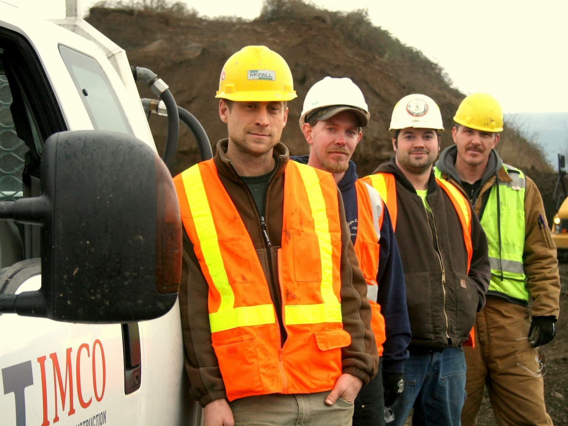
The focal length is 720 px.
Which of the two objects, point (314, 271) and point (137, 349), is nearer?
point (137, 349)

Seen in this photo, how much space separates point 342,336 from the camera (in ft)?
8.88

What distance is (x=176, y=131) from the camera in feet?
12.4

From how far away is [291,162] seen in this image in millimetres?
2979

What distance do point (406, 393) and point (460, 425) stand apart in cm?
63

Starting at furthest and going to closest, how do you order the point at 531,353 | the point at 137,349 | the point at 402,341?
1. the point at 531,353
2. the point at 402,341
3. the point at 137,349

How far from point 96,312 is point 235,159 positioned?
1.70m

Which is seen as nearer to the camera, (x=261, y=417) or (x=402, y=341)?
(x=261, y=417)

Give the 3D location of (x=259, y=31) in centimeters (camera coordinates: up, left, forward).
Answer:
(502, 68, 2003)

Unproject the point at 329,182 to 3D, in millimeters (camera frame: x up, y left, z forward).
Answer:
(127, -190, 2990)

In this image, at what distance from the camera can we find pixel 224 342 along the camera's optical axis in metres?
2.59

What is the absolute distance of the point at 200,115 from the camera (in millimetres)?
16419

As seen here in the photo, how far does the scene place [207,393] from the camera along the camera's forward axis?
253cm

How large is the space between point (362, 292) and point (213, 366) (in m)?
0.72

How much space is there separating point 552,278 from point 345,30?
16.9m

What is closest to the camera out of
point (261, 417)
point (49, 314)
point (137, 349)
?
point (49, 314)

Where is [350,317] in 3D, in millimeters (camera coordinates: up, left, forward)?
(-407, -258, 2813)

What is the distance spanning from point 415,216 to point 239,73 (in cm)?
159

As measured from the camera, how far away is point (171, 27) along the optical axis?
65.6 feet

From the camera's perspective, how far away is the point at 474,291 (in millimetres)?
4099

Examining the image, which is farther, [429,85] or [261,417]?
[429,85]

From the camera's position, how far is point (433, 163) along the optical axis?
170 inches

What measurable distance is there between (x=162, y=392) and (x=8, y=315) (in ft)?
2.58
